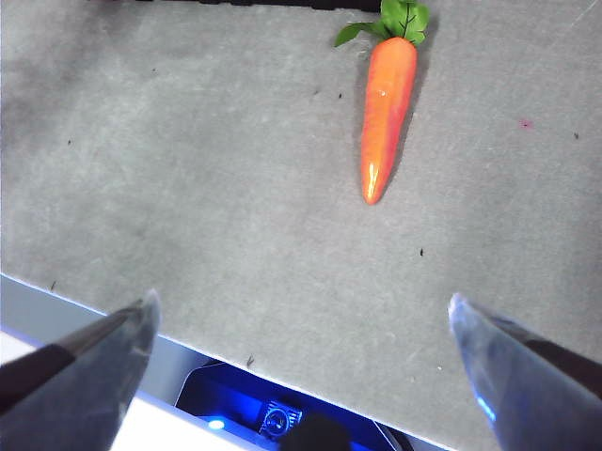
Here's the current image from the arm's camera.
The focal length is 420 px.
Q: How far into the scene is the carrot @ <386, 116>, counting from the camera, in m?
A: Approximately 0.340 m
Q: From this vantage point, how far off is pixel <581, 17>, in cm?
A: Approximately 35.5 cm
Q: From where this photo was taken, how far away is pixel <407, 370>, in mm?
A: Approximately 311 mm
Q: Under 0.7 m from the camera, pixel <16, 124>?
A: Yes
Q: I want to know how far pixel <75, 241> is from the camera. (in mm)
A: Approximately 417 mm
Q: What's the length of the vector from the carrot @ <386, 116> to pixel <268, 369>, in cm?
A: Approximately 22.3 cm
